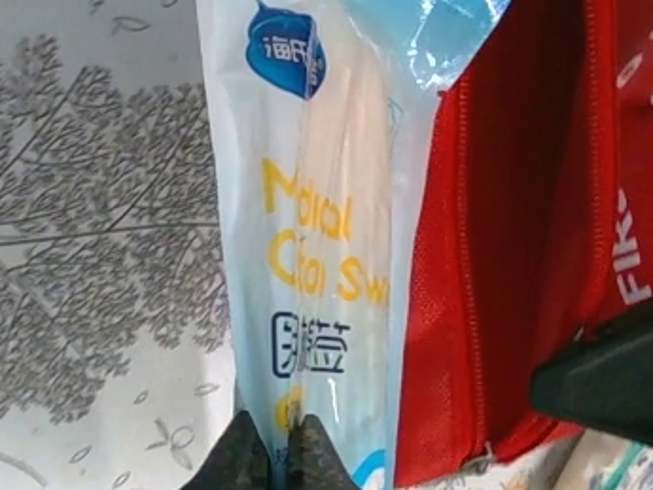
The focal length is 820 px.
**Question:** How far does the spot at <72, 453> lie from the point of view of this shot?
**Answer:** approx. 0.201 metres

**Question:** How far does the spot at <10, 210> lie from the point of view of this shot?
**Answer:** approx. 0.177 metres

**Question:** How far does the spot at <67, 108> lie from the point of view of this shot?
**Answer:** approx. 0.179 metres

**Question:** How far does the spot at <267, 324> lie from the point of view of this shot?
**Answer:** approx. 0.128 metres

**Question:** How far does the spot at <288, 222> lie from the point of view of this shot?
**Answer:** approx. 0.133 metres

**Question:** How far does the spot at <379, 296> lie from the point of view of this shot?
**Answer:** approx. 0.158 metres

